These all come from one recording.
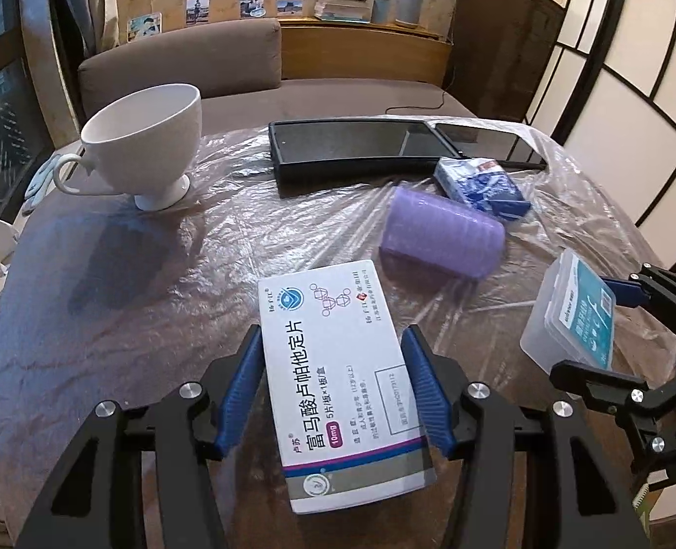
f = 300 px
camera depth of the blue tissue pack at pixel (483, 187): 19.8 cm
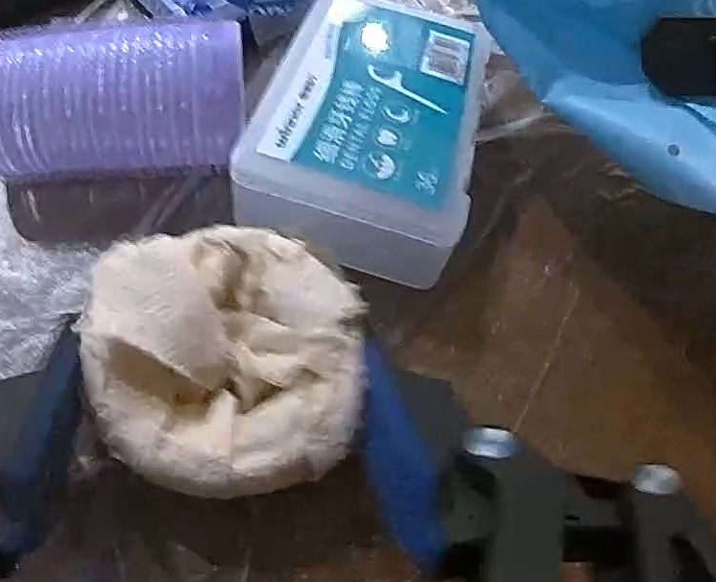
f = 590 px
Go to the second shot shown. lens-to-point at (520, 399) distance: 13.9 cm
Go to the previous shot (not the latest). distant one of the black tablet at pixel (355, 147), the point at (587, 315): the black tablet at pixel (355, 147)
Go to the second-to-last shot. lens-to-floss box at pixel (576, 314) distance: 11.8 cm
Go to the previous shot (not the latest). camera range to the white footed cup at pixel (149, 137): 13.2 cm
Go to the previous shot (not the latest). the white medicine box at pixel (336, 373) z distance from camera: 10.5 cm
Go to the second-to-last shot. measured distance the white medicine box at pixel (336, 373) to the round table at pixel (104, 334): 13.1 cm
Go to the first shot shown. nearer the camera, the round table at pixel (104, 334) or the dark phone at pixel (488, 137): the round table
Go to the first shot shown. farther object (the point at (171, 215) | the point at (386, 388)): the point at (171, 215)
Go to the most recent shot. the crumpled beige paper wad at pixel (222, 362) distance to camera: 11.0 cm
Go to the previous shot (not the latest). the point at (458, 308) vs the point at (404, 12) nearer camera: the point at (458, 308)
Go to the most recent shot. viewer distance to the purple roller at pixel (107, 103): 13.0 cm
